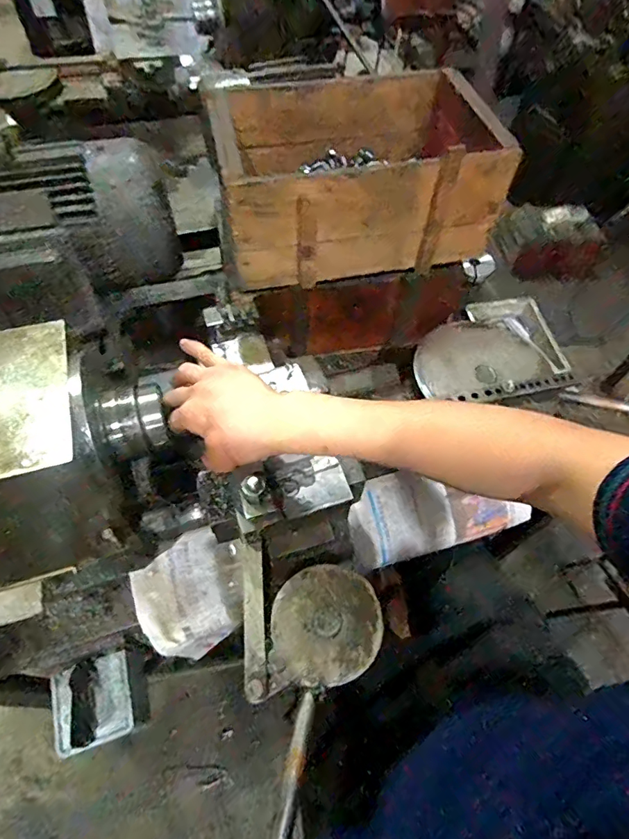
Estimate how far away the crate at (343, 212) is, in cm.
65.2
